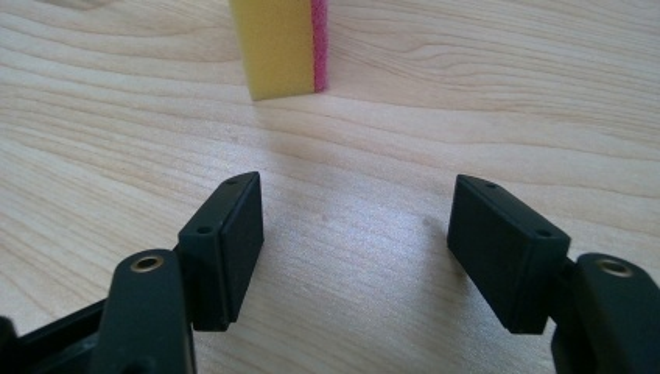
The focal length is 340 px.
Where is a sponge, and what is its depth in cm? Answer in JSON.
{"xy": [282, 49], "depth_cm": 11.6}
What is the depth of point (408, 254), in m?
0.107
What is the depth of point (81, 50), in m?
0.150
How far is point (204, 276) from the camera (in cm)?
6.7
